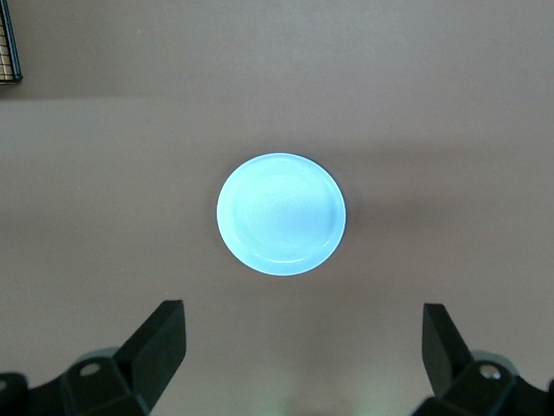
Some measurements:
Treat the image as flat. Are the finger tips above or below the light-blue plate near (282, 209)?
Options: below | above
below
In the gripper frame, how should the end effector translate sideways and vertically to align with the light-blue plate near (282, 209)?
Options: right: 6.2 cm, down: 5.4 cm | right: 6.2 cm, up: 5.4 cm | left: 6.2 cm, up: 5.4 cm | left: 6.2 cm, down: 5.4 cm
left: 6.2 cm, down: 5.4 cm
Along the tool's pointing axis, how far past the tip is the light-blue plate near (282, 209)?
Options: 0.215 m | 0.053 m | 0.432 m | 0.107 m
0.432 m
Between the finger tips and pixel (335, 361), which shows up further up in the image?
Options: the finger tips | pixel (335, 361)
the finger tips
